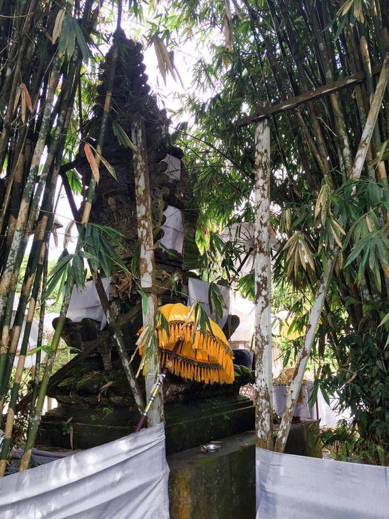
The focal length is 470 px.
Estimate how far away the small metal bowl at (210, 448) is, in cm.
367.2
